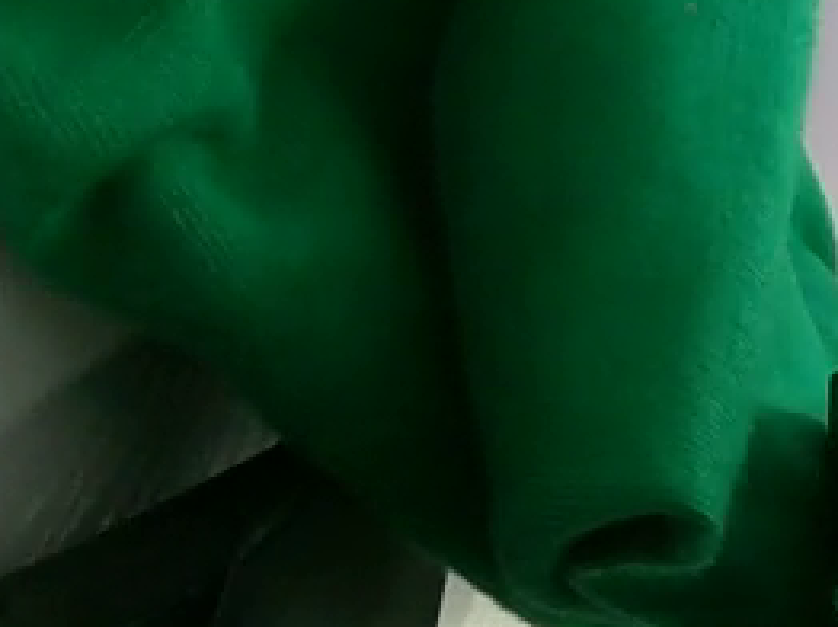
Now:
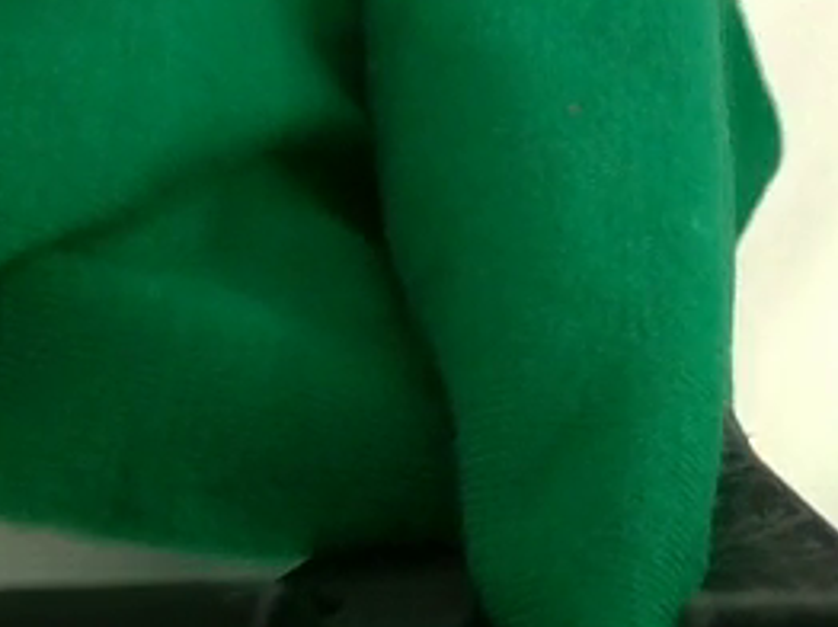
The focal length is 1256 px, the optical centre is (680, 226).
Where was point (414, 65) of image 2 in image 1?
moved
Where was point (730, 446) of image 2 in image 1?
on the gripper
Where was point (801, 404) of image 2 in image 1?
hidden
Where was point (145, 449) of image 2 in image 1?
moved
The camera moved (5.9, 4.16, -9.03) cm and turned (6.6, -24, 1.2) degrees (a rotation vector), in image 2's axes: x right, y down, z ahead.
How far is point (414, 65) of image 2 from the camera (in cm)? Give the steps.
Same point in image 1: it moved, so can't triangulate
Depth by eye ~ 11.1 cm
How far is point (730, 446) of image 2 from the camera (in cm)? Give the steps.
Same point in image 1: it moves with the camera, so can't triangulate
Depth by eye ~ 10.7 cm
